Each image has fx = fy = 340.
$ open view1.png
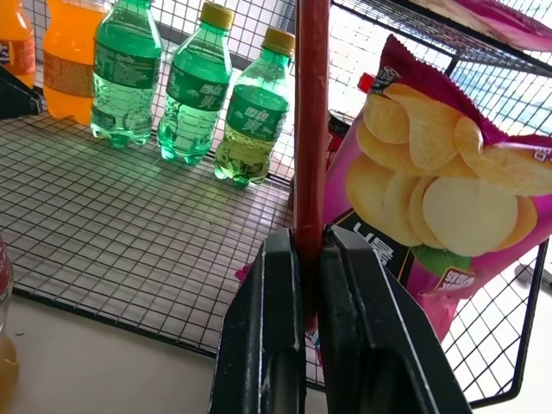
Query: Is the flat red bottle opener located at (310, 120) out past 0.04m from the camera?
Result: Yes.
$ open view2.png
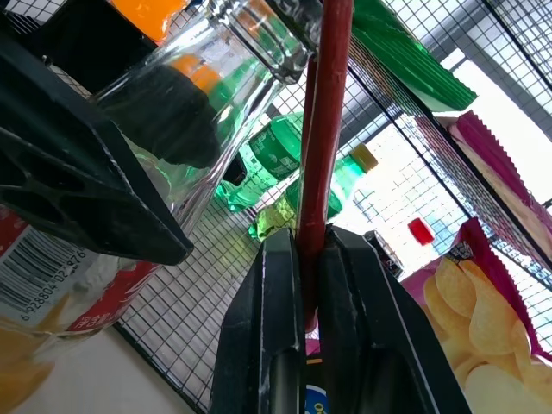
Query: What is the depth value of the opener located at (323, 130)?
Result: Estimated at 0.080m.
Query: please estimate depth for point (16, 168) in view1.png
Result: Approximately 0.288m.
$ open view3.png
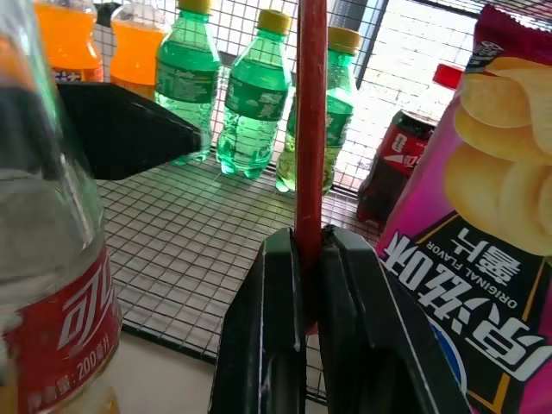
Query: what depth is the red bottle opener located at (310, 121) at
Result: The depth is 0.076m.
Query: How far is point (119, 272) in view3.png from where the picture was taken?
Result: Estimated at 0.221m.
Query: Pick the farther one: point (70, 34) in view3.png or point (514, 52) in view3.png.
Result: Point (70, 34) in view3.png, by depth.
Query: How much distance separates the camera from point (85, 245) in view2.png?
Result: Looks like 0.087m.
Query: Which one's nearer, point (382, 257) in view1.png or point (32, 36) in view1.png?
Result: Point (382, 257) in view1.png, it seems.
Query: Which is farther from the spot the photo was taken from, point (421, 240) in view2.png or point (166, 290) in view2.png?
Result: It would be point (421, 240) in view2.png.
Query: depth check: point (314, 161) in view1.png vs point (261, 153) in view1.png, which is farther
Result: Point (261, 153) in view1.png, I'd say.
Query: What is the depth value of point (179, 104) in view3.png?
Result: Roughly 0.325m.
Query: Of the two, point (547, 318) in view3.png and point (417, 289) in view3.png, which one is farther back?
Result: Farther: point (417, 289) in view3.png
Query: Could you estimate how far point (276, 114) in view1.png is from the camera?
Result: About 0.333m from the camera.
